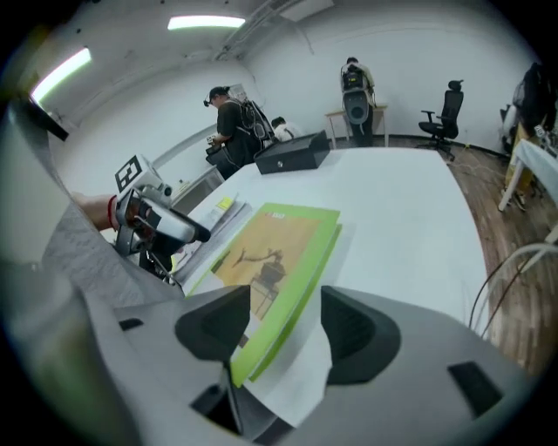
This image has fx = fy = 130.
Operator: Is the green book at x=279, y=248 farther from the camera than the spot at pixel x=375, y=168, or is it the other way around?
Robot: spot at pixel x=375, y=168
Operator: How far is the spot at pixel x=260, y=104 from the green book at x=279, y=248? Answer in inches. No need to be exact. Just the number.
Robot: 169
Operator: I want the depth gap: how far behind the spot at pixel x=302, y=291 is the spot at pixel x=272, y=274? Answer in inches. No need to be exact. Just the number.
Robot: 1
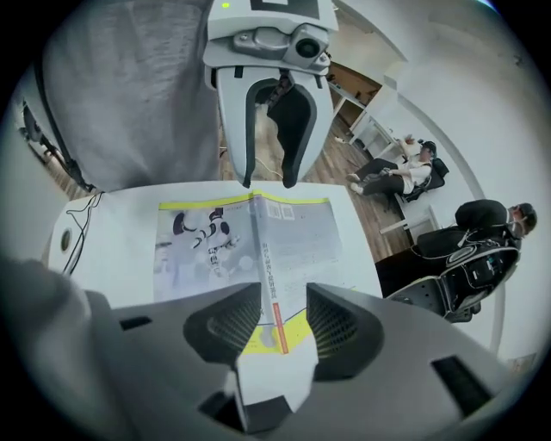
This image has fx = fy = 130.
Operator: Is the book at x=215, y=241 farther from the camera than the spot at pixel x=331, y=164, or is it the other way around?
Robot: spot at pixel x=331, y=164
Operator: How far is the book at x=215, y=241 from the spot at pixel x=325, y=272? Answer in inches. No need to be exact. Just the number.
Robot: 9
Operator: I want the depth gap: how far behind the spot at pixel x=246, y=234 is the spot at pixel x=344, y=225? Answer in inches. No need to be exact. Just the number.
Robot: 4
